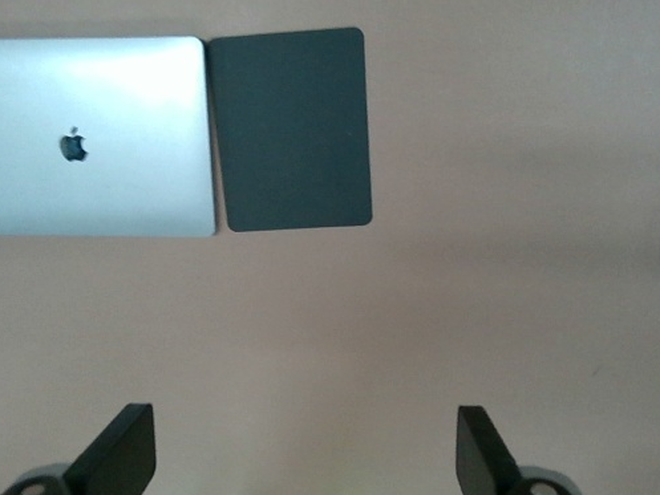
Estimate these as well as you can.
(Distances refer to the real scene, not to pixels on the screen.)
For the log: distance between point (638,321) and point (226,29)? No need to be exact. approx. 56 centimeters
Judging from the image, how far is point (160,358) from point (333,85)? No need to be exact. approx. 39 centimeters
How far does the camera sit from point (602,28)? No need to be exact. approx. 50 centimeters
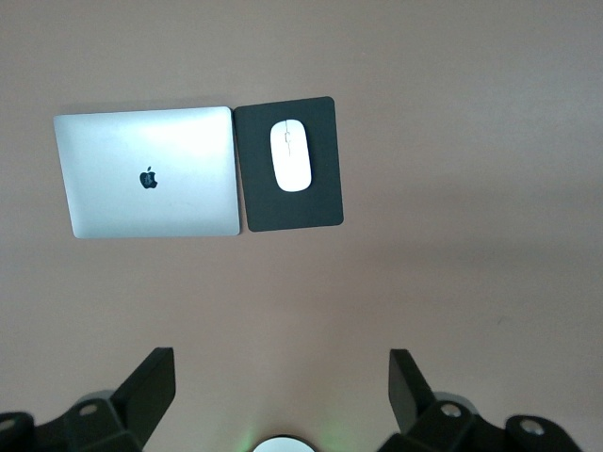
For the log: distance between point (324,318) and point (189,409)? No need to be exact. approx. 33 centimeters
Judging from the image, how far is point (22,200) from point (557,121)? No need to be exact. approx. 90 centimeters
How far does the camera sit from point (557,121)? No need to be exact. approx. 56 centimeters
